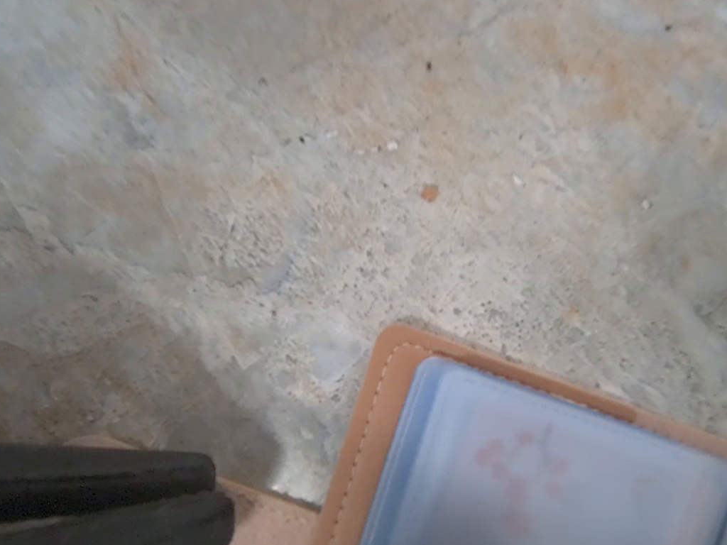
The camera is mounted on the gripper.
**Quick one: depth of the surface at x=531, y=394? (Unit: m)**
About 0.093 metres

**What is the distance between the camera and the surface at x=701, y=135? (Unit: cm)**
About 10.0 centimetres

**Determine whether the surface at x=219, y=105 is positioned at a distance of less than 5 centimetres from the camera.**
No

